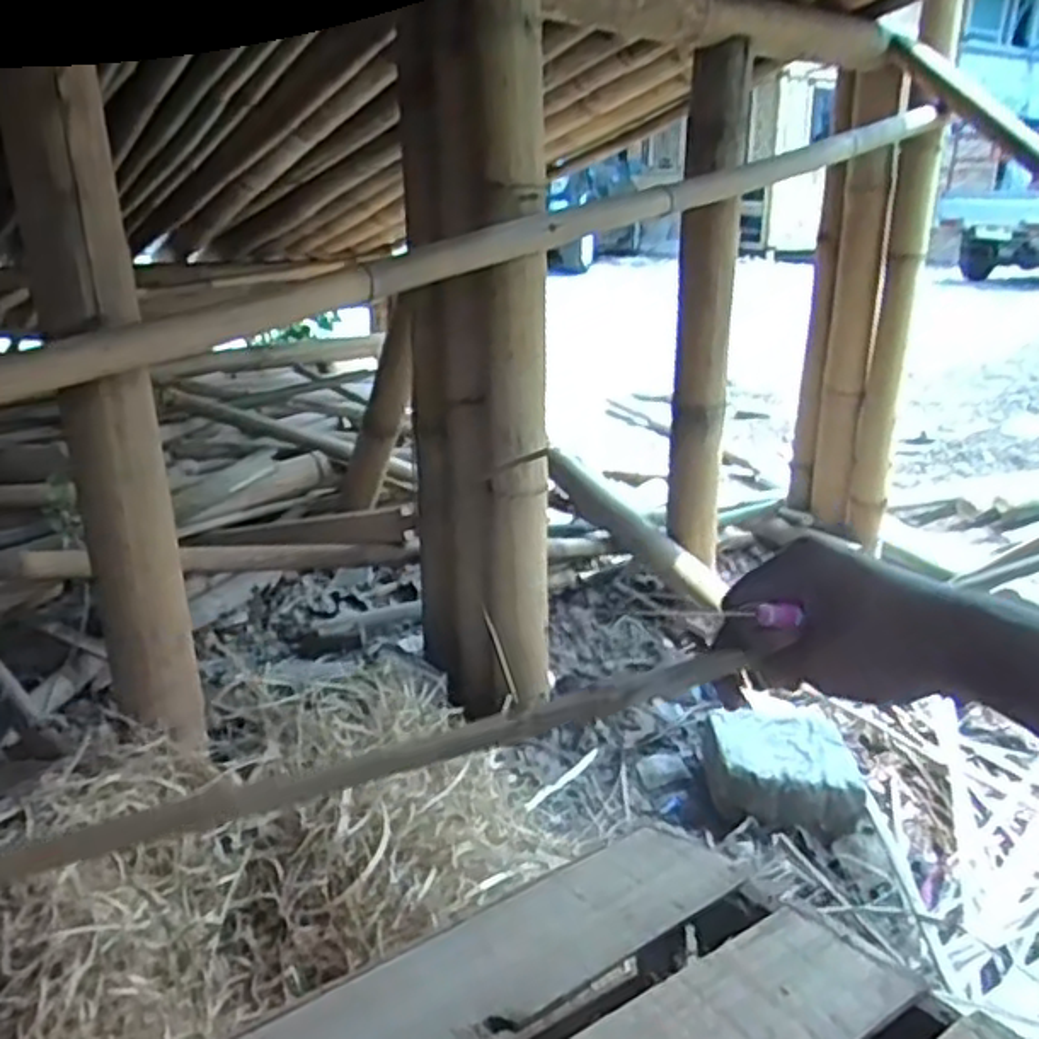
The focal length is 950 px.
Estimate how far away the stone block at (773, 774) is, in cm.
135.1
